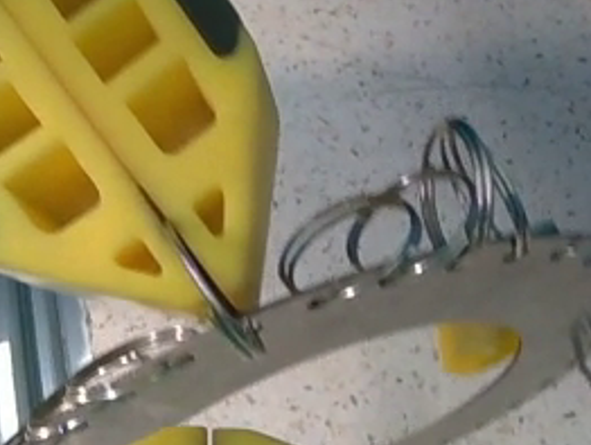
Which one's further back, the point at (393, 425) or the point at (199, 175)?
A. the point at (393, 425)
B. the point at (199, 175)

A

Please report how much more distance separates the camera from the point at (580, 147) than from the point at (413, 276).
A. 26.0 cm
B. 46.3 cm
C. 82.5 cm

A

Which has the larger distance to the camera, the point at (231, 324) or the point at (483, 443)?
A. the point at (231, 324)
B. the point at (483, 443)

B

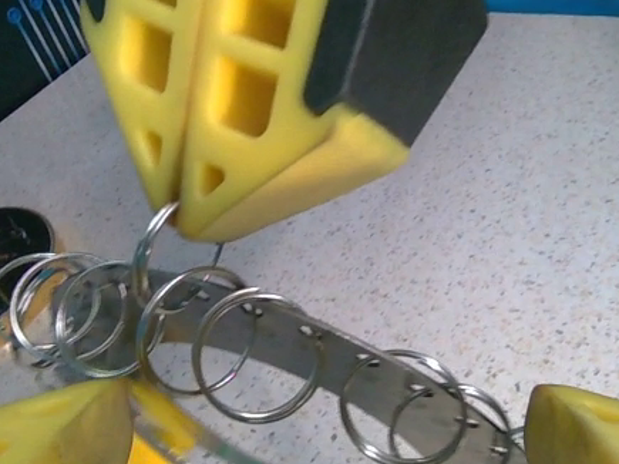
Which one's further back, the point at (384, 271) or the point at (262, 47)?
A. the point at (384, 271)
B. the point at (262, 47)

A

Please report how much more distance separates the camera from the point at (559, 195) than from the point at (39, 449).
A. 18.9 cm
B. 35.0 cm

B

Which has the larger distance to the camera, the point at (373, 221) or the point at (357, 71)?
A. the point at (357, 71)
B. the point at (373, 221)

B

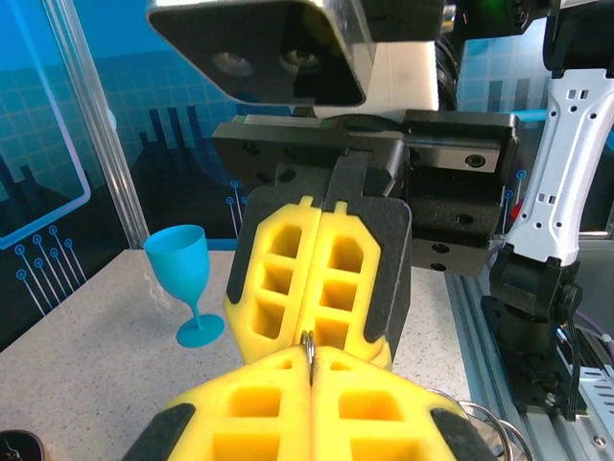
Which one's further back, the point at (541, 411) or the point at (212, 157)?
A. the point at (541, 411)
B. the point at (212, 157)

B

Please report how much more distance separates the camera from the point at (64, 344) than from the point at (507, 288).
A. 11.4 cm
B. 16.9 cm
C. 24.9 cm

B

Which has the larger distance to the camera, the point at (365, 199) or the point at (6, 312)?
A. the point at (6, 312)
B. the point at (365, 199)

A

